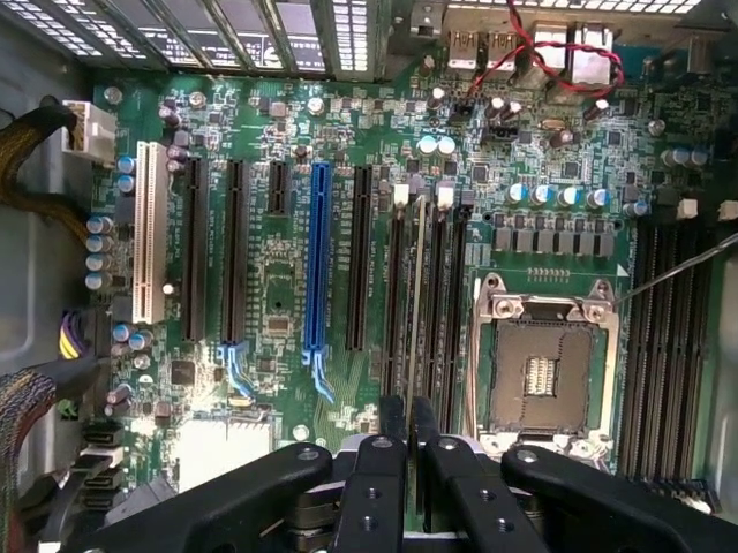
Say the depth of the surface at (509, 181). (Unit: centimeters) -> 23 cm.
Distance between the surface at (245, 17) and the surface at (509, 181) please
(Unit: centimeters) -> 14 cm.
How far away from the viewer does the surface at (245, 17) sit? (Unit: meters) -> 0.18 m.
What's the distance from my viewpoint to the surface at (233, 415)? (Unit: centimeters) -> 23 cm.
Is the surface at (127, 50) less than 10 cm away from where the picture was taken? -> Nope.
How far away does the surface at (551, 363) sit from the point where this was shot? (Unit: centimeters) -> 23 cm.
